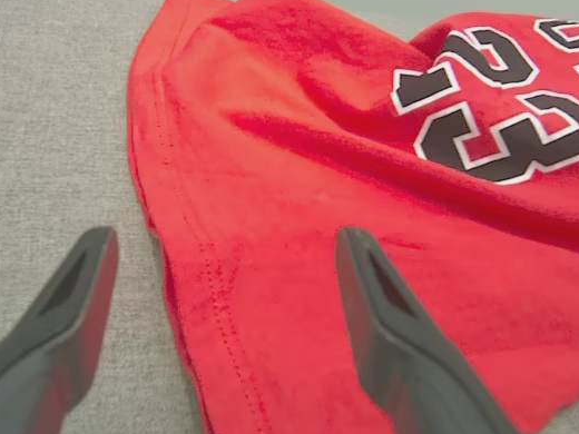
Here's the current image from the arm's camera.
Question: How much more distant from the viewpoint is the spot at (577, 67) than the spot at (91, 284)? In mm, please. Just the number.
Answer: 196

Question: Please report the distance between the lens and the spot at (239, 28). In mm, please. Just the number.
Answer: 299

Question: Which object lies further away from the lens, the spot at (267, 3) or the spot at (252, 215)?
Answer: spot at (267, 3)

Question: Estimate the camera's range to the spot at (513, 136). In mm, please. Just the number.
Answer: 251

